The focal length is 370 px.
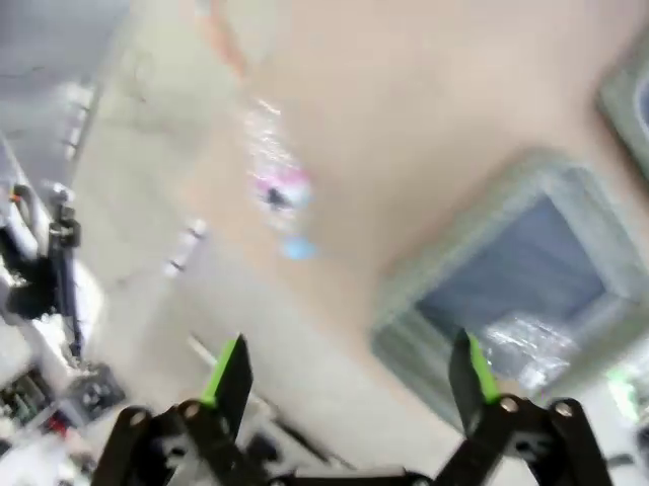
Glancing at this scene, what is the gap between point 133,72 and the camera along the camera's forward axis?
1370 mm

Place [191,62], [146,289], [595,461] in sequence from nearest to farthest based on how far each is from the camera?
[595,461] → [191,62] → [146,289]

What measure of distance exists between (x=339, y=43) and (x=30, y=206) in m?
1.036

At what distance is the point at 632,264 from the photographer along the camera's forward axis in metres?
0.311

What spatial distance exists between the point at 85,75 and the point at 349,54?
1.832 m

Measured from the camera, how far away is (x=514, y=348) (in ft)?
1.306

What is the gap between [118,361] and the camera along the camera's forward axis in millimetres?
2298

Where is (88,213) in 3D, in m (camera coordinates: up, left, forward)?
(0.199, 1.374, 1.790)

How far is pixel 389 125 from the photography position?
0.365 meters

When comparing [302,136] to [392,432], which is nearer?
[302,136]

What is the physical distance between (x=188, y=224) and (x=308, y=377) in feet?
3.035

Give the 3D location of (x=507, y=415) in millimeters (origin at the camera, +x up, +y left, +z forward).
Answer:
(-48, -52, 90)

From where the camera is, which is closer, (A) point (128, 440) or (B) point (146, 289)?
(A) point (128, 440)

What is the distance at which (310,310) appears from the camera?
476mm

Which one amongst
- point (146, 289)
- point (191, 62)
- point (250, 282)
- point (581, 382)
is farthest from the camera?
point (146, 289)

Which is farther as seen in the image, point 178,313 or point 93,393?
point 93,393

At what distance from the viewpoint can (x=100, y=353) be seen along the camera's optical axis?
233.7 cm

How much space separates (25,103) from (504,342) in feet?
9.009

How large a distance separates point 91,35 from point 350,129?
1.847 m

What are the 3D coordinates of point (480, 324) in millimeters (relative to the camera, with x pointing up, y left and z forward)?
(-91, -180, 405)

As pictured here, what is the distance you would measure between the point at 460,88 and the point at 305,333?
1412 millimetres

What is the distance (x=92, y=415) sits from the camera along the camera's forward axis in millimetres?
2372

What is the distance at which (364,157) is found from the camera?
385 millimetres
